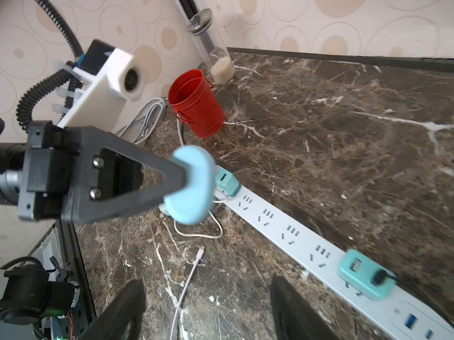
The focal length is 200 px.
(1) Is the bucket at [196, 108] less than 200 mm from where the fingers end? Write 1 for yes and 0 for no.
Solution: 0
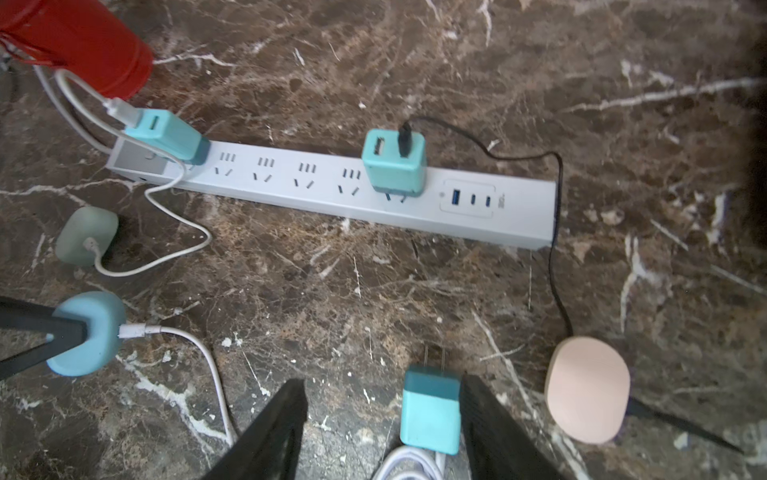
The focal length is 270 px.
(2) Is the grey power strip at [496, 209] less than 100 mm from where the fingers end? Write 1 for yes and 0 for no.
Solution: 0
